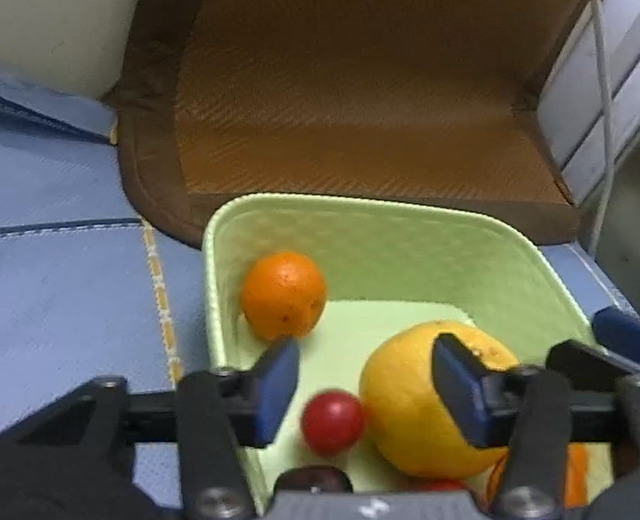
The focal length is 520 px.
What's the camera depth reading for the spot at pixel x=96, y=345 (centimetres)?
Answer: 20.6 cm
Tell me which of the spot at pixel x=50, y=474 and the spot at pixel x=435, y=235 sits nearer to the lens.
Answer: the spot at pixel x=50, y=474
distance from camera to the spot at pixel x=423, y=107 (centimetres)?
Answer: 41.3 cm
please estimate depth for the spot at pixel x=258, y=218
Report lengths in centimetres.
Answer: 22.3 cm
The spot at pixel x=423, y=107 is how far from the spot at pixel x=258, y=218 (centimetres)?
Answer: 24.5 cm
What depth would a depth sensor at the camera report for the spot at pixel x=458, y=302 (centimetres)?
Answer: 28.8 cm
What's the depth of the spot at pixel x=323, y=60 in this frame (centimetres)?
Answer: 35.1 cm
